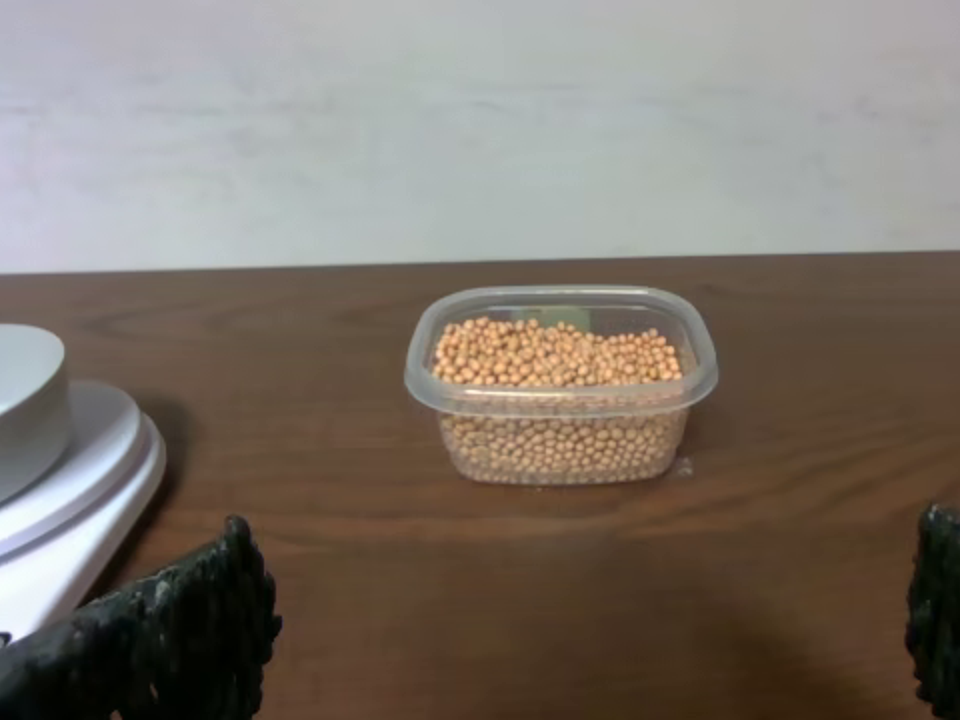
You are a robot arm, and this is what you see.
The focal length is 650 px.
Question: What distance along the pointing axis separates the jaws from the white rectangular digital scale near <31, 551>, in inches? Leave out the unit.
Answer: 5.8

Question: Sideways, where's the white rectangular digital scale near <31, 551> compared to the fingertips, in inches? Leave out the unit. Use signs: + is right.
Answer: -9.4

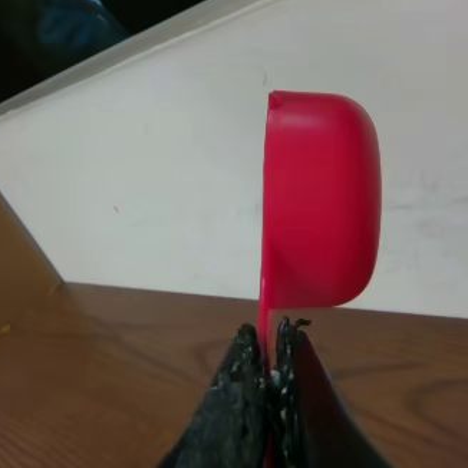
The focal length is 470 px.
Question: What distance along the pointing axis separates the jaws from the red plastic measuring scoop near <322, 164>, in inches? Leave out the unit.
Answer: 0.7

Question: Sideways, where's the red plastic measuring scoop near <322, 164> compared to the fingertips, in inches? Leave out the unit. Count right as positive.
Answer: 0.5

